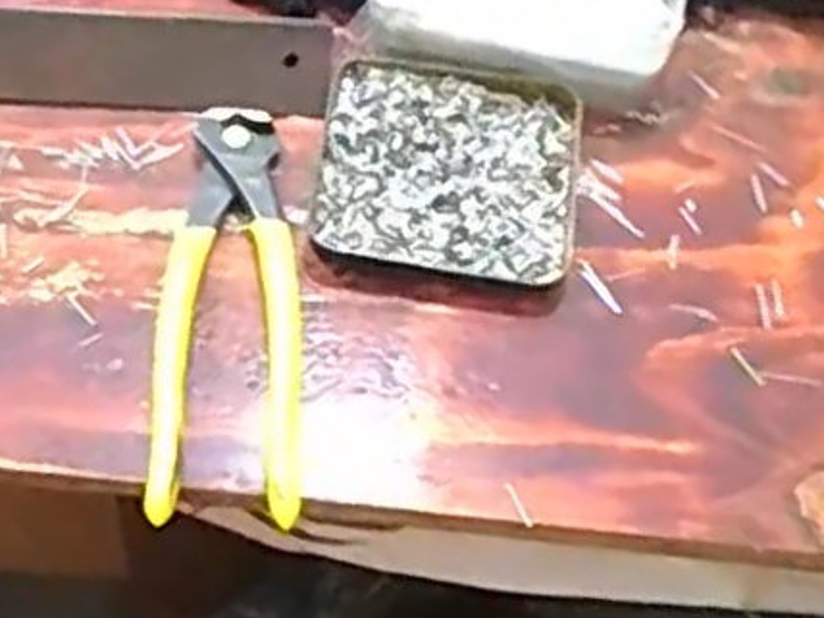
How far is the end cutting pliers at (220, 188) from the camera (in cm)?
45.6
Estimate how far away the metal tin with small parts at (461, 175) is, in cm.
49.1
